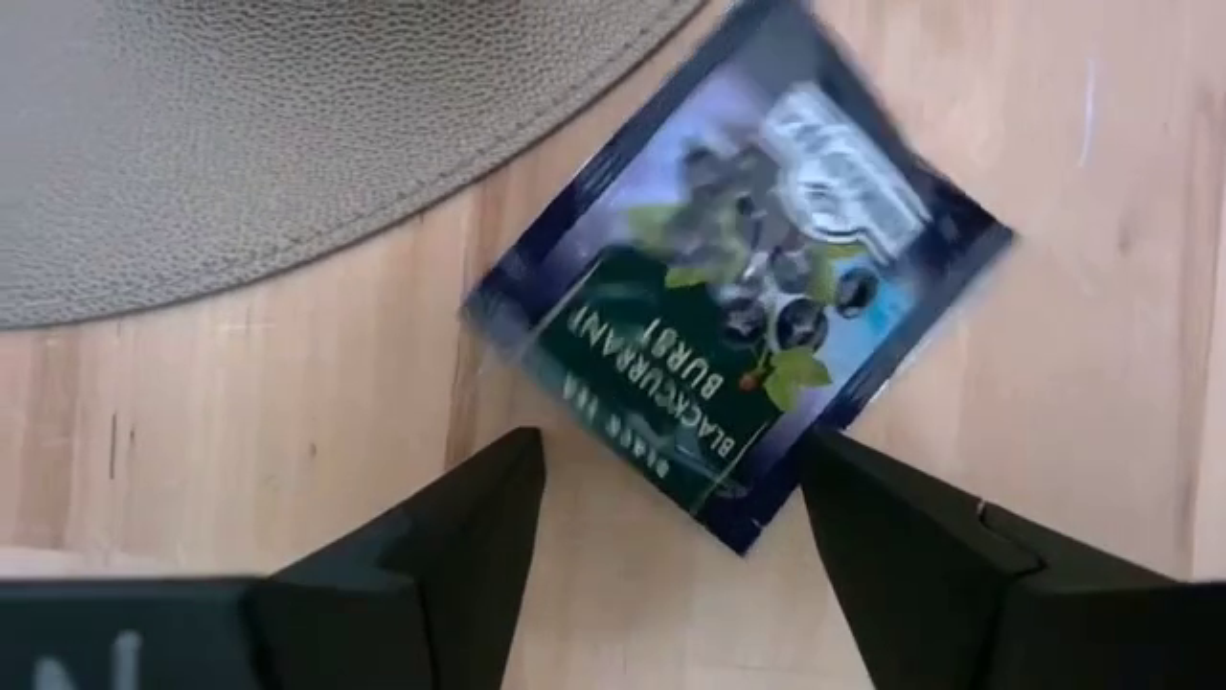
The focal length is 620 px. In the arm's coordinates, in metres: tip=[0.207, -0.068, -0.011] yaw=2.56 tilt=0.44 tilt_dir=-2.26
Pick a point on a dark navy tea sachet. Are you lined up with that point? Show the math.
Dark navy tea sachet: at (738, 315)
Spot straight below the gripper: (675, 458)
Error right in the image: about 0.010 m
Error up in the image: about 0.025 m
Image right, in the arm's axes = (cos(yaw), sin(yaw)) = (cos(2.56), sin(2.56)) = (-0.836, 0.549)
Image up, in the arm's axes = (-sin(yaw), cos(yaw)) = (-0.549, -0.836)
Move = error right * image right + error up * image up = 0.010 * (-0.836, 0.549) + 0.025 * (-0.549, -0.836) = (-0.022, -0.015) m
Goal = tip + move = (0.207, -0.068) + (-0.022, -0.015) = (0.185, -0.083) m
Length of the move = sqrt((-0.022)^2 + (-0.015)^2) = 0.027 m
Lined up (within 0.02 m)? 0.027 >= 0.02, so no
